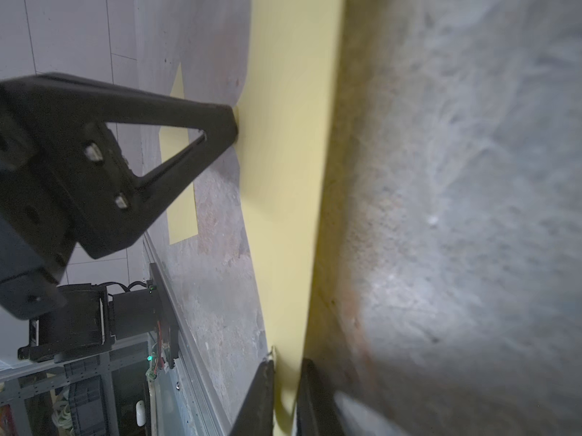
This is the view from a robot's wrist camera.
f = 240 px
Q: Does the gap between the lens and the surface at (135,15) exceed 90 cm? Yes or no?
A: No
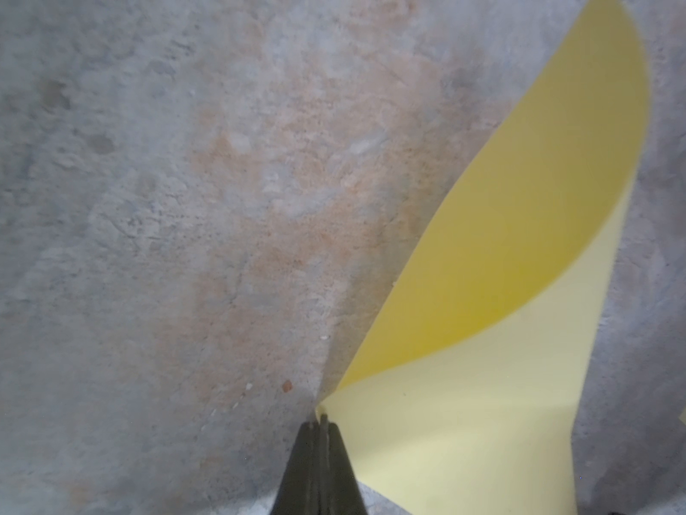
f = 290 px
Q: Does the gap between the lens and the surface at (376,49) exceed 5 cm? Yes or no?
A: Yes
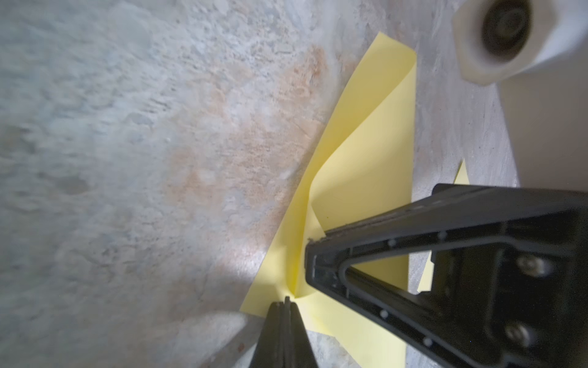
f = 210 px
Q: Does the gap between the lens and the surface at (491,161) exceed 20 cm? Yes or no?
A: Yes
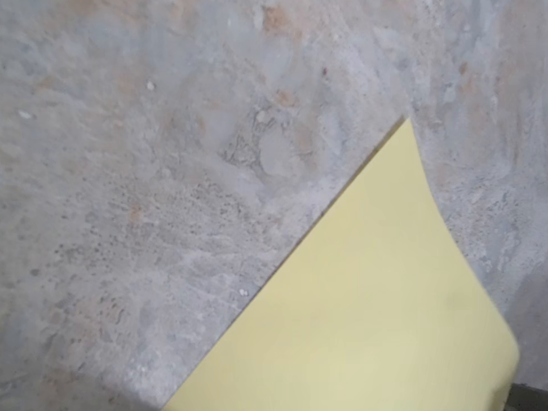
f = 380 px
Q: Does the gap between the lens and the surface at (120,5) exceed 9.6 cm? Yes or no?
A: No
